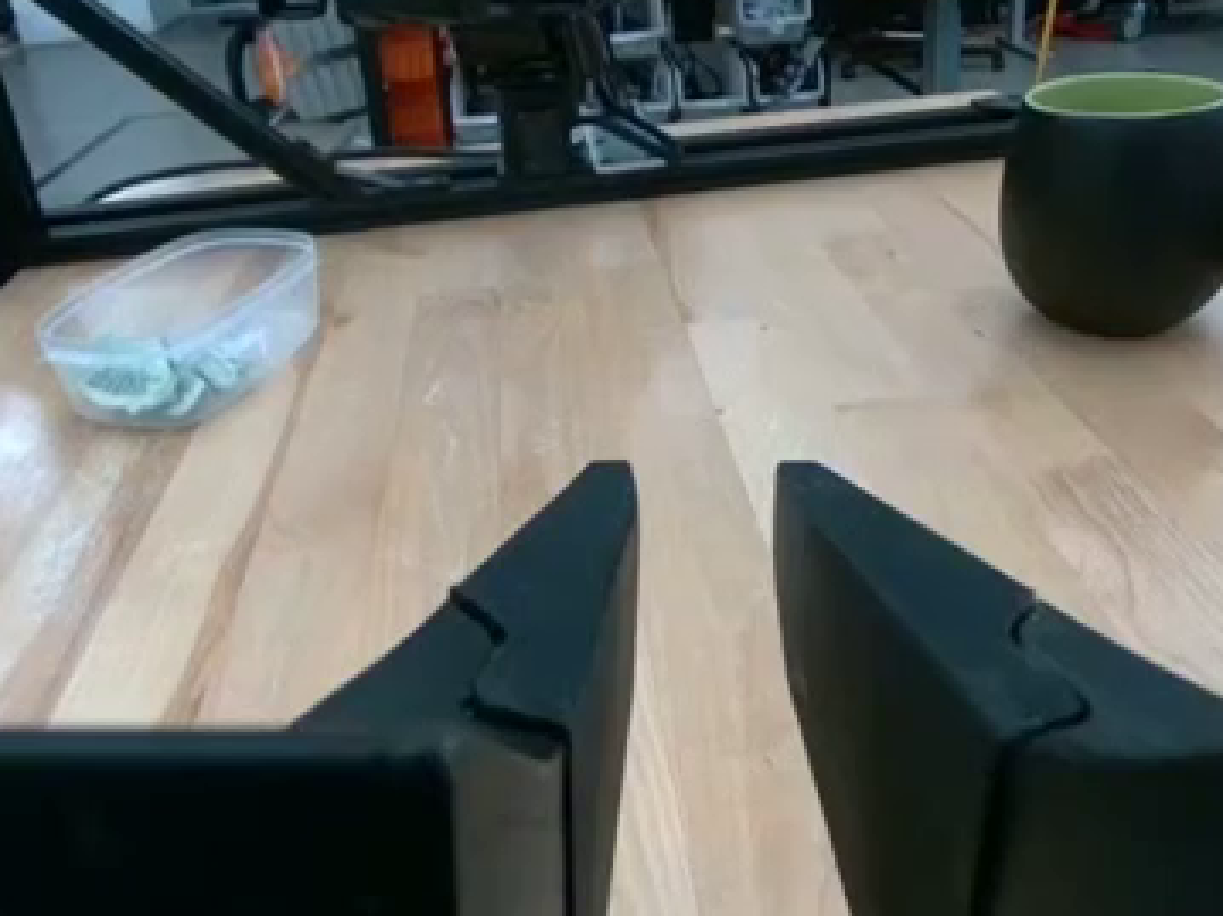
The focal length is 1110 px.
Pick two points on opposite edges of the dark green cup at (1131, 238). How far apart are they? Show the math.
Physical span ~ 12.2 cm
Edge pixels: (1123, 333), (1147, 72)
Span in pixels = sqrt((1147 - 1123)**2 + (333 - 72)**2) = 262 px
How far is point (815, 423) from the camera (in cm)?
45.9
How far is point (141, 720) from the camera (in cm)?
33.5
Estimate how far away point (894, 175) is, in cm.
74.3
